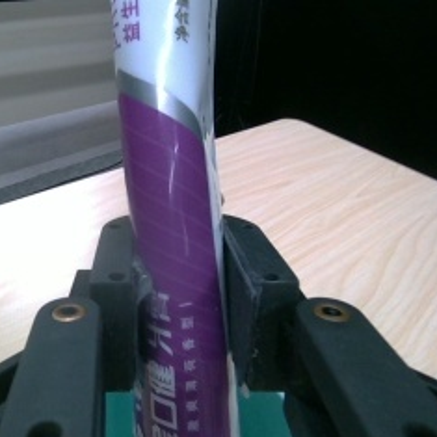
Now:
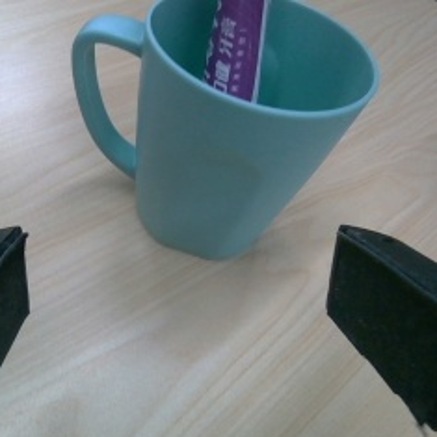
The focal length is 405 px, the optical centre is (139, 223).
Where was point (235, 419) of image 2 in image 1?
out of view
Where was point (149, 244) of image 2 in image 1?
out of view
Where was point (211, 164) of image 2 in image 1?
out of view
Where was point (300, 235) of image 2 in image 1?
out of view
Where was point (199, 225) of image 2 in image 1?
out of view
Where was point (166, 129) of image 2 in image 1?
out of view
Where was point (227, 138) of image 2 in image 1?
out of view
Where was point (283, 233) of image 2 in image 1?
out of view
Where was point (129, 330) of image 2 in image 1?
out of view
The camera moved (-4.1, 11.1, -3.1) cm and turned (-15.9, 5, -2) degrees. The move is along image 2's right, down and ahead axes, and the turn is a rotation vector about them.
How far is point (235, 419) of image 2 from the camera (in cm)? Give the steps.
Match in image 1: out of view, so can't triangulate
Estimated depth ~ 16.5 cm
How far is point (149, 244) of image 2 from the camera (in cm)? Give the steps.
Match in image 1: out of view, so can't triangulate
Estimated depth ~ 21.1 cm
